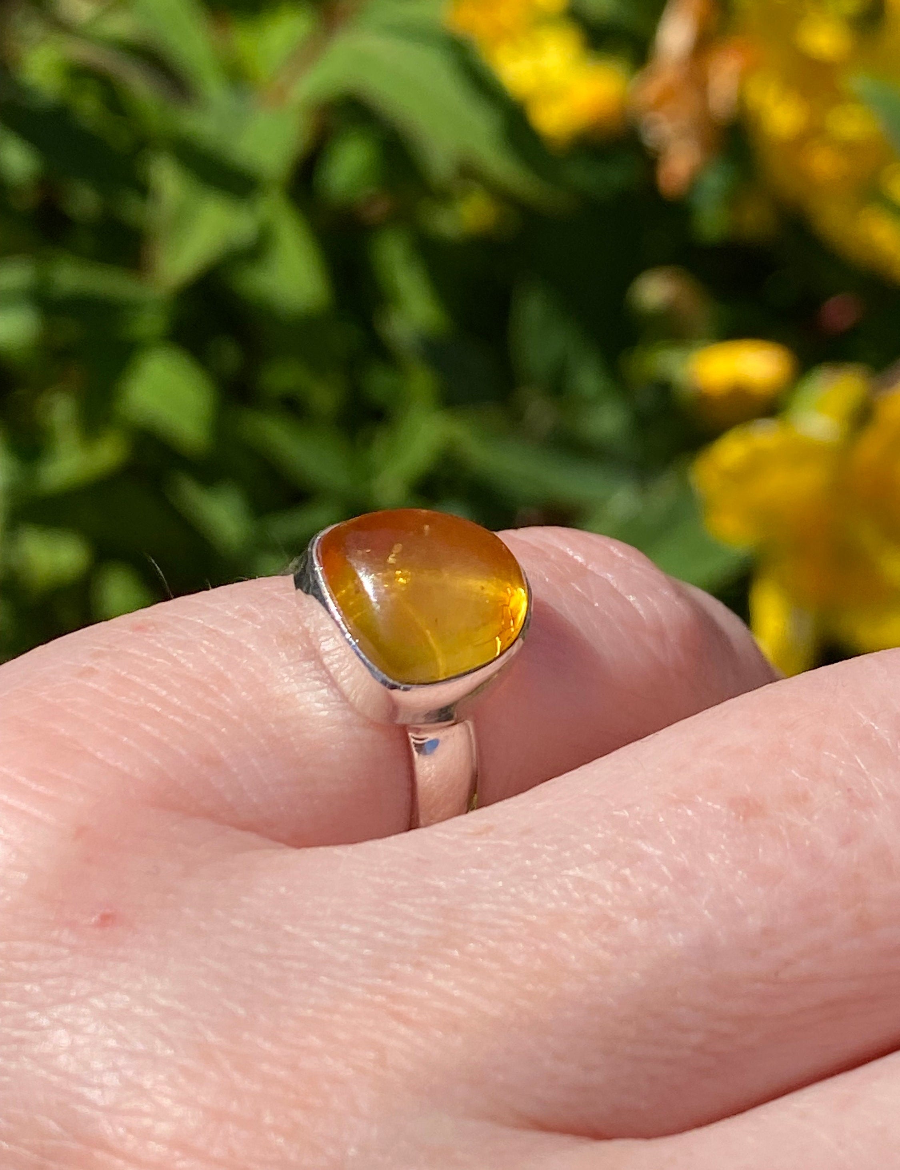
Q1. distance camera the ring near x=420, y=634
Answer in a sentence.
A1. I'd say 12.5cm.

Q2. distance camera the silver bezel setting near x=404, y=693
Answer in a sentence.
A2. I'd say 12.6cm.

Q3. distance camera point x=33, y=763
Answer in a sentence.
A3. I'd say 12.5cm.

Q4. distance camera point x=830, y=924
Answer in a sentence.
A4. I'd say 12.1cm.

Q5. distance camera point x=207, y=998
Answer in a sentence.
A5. I'd say 11.6cm.

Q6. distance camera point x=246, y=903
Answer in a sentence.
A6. I'd say 12.0cm.

